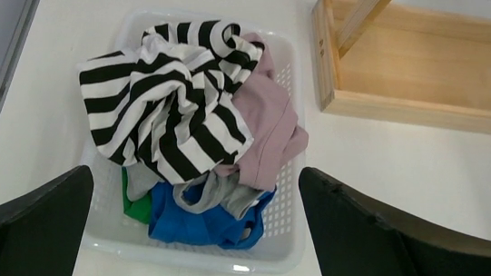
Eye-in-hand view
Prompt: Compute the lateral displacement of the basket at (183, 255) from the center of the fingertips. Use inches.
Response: 0.8 in left

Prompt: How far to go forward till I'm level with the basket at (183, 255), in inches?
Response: 2.2 in

